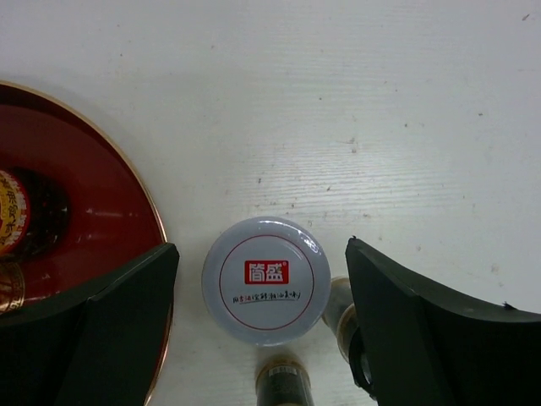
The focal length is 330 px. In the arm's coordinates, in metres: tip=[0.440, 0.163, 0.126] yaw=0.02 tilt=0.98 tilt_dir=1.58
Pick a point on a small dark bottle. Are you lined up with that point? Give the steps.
Small dark bottle: at (35, 211)
Spot straight below the gripper: (261, 248)
Gap right in the picture ≈ -0.145 m
Gap up in the picture ≈ 0.025 m
Picture right, in the arm's axes = (cos(yaw), sin(yaw)) = (cos(0.02), sin(0.02)) = (1.000, 0.020)
Picture up, in the arm's axes = (-sin(yaw), cos(yaw)) = (-0.020, 1.000)
Move = gap right · picture right + gap up · picture up = -0.145 · (1.000, 0.020) + 0.025 · (-0.020, 1.000) = (-0.145, 0.022) m
Goal = tip + move = (0.440, 0.163) + (-0.145, 0.022) = (0.295, 0.185) m
Length of the move = √((-0.145)² + 0.022²) = 0.147 m
Lined up (within 0.02 m)? 0.147 ≥ 0.02, so no
